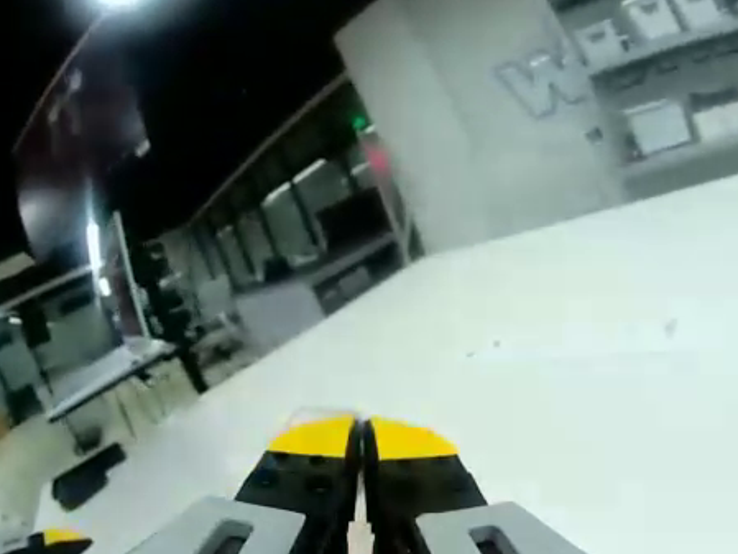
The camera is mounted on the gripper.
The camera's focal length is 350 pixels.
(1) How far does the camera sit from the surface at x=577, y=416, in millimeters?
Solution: 229
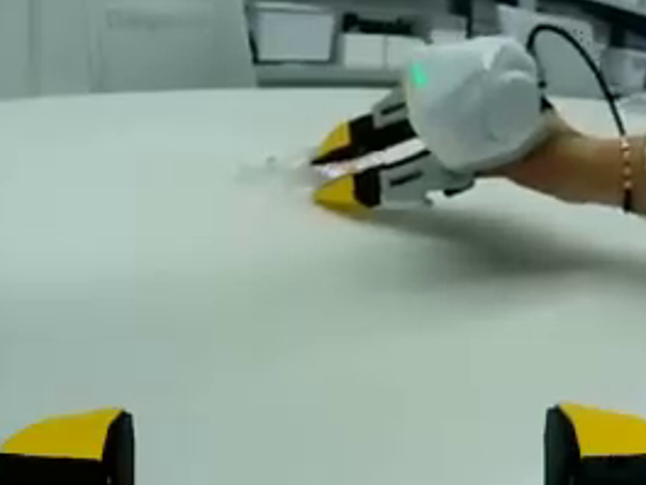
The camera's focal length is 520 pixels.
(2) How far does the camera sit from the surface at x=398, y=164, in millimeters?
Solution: 379
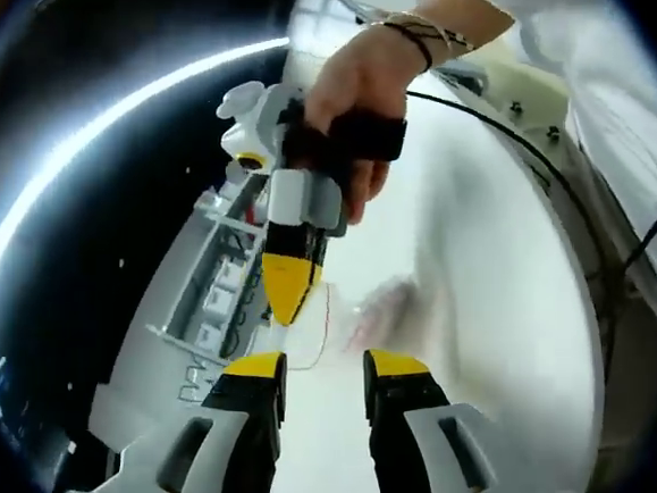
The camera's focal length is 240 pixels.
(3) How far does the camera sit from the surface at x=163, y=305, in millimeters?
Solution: 2530
